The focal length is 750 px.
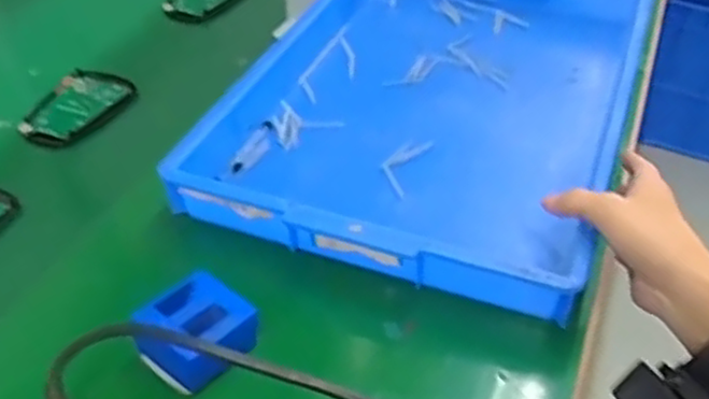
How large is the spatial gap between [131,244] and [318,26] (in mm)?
281

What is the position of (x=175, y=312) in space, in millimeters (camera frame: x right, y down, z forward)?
(-102, 65, 437)

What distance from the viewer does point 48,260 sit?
1.693 feet

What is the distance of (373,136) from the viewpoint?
59.7cm

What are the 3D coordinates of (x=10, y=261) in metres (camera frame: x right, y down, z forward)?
(-0.230, 0.042, 0.515)

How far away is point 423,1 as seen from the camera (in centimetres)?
76.0

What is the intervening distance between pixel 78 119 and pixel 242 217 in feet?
0.662

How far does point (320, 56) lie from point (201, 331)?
12.65 inches

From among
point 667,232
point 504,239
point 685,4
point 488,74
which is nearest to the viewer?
point 667,232

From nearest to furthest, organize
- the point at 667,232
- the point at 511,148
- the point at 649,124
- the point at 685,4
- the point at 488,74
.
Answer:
the point at 667,232 → the point at 511,148 → the point at 488,74 → the point at 685,4 → the point at 649,124

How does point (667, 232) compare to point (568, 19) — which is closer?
point (667, 232)

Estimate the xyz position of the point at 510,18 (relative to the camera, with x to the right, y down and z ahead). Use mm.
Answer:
(151, -175, 722)

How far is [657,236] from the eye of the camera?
16.44 inches

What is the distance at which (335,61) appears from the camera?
681mm

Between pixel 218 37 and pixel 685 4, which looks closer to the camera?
pixel 218 37

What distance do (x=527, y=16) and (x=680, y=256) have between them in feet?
1.225

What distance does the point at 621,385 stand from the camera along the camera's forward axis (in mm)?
441

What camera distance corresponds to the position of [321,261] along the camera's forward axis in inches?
20.02

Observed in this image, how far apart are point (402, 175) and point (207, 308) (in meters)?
0.187

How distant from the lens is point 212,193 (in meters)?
0.497

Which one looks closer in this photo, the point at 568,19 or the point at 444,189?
the point at 444,189

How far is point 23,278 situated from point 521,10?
1.631 ft

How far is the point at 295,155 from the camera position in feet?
1.895
